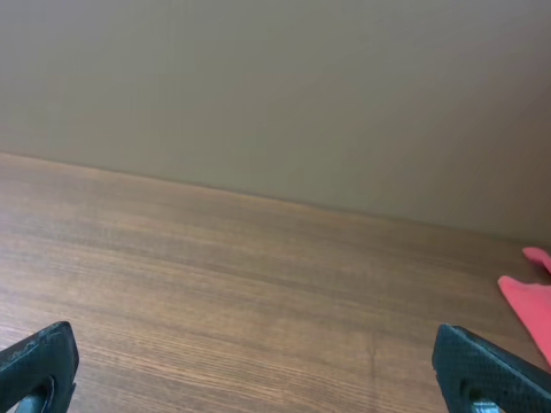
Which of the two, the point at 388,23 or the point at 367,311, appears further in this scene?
the point at 388,23

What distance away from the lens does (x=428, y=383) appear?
32.9cm

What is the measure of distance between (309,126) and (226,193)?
0.177 meters

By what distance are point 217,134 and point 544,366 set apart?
1.664 feet

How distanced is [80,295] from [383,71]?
0.478 metres

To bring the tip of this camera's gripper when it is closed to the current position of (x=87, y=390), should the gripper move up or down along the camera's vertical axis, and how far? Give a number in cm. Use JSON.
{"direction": "down", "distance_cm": 10.5}

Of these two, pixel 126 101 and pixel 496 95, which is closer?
pixel 496 95

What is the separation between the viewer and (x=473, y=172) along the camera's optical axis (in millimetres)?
583

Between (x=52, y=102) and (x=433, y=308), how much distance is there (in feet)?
2.145

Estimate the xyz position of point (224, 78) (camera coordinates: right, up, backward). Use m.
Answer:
(-0.078, 0.194, -0.562)

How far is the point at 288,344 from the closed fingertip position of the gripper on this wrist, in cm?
27.0

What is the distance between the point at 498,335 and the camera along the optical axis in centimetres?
40.0

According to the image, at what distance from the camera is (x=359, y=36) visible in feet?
1.691

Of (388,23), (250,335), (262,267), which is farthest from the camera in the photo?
(388,23)

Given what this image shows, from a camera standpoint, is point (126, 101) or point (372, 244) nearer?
point (372, 244)

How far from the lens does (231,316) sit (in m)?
0.371

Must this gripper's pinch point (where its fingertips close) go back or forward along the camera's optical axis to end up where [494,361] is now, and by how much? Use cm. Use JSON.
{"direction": "back", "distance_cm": 2.0}

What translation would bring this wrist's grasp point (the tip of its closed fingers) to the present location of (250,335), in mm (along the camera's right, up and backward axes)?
(-20, -87, -256)

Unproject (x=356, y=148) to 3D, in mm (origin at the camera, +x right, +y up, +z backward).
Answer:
(126, 91, -587)

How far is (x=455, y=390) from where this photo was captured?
8.8cm

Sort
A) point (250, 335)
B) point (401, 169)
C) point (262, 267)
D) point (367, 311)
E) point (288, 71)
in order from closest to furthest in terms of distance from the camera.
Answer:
point (250, 335) < point (367, 311) < point (262, 267) < point (288, 71) < point (401, 169)

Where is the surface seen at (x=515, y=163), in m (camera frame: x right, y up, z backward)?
(0.363, 0.065, -0.570)

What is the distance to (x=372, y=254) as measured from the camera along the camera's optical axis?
516mm

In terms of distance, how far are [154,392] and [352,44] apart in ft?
1.589

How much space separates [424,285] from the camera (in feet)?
1.532

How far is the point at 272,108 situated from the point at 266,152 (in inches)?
2.80

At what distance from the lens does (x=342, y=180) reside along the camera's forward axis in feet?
2.014
